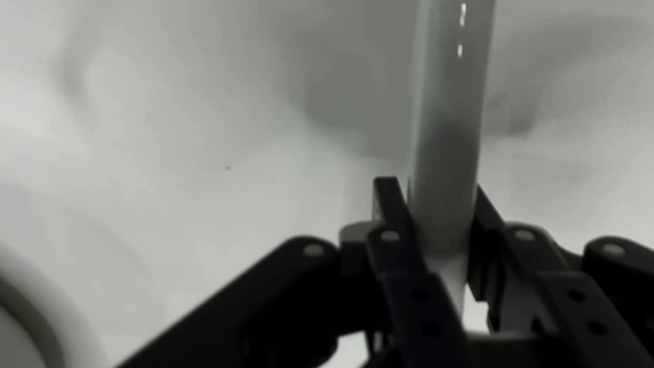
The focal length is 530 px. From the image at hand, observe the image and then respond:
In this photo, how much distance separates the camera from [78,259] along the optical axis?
252 millimetres

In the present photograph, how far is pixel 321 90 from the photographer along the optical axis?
0.624 feet

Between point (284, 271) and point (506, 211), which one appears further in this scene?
point (506, 211)

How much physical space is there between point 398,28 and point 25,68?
13.8 cm

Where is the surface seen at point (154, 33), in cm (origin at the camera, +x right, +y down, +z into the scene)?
(-6.0, -5.3, 18.4)

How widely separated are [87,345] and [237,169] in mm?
150

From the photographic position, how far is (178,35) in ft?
0.602

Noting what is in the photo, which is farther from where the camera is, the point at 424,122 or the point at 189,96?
the point at 189,96

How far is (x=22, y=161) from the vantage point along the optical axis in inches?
8.74

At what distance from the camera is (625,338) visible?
0.088 metres

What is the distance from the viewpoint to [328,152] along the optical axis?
205 millimetres

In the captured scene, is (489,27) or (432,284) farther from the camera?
(489,27)

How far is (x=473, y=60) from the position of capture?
129 millimetres

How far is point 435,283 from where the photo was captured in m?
0.102

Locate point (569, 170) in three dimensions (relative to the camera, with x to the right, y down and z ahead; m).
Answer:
(0.090, -0.005, 0.199)

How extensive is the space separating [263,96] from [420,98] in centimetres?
7.5

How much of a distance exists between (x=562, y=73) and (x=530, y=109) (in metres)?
0.016

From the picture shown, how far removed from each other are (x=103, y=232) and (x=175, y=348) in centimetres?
16.7

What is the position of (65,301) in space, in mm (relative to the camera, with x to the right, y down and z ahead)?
(-131, 58, 271)

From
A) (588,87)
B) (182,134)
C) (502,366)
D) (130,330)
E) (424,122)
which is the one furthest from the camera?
(130,330)

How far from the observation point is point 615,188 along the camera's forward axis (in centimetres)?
20.1

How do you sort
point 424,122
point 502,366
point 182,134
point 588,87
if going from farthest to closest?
1. point 182,134
2. point 588,87
3. point 424,122
4. point 502,366
